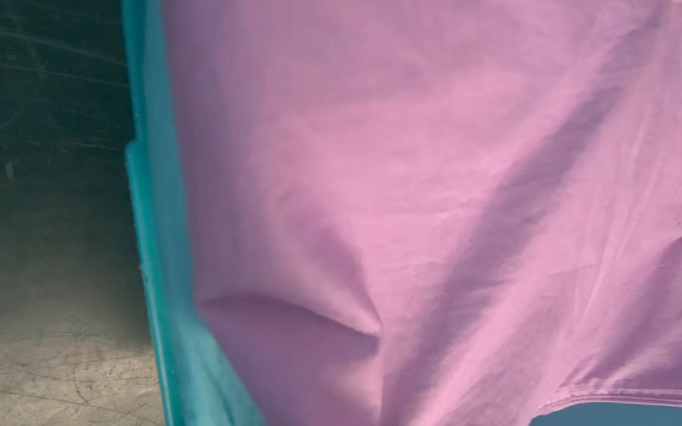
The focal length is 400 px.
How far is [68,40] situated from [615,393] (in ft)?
1.13

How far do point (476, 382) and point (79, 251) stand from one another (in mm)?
199

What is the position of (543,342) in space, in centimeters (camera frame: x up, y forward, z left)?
(-4.2, 13.3, -7.0)

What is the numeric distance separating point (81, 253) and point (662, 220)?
0.33 meters

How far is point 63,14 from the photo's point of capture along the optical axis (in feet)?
0.60

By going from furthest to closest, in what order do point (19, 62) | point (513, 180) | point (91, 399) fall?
point (91, 399)
point (19, 62)
point (513, 180)

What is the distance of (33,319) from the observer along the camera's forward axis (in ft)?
0.68

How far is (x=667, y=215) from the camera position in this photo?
0.23m

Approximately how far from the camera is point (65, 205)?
20.3 cm

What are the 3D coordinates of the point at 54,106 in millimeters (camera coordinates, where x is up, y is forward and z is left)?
(46, 190, 132)

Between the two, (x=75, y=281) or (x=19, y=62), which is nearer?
(x=19, y=62)

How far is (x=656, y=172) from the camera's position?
8.32 inches

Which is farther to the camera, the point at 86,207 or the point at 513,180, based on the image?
the point at 86,207

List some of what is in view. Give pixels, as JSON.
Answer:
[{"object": "lilac folded long pants", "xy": [415, 132]}]

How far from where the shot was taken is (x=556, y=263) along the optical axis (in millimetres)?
129

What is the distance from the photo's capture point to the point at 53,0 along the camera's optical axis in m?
0.18

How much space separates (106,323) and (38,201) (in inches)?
2.83

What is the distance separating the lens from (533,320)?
12.9cm
